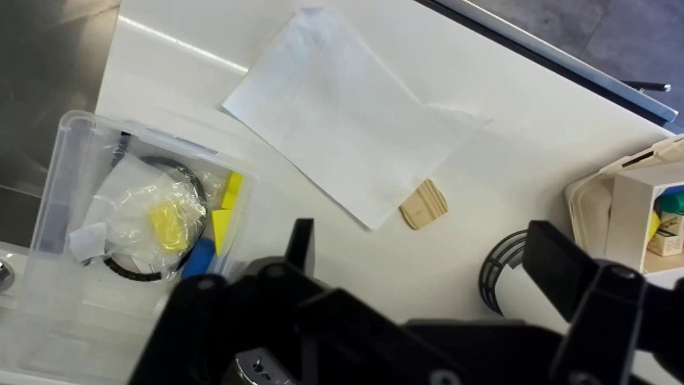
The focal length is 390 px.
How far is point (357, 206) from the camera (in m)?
0.57
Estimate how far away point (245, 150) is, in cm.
52.2
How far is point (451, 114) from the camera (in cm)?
54.4
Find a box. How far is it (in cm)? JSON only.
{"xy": [642, 183], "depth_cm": 49.6}
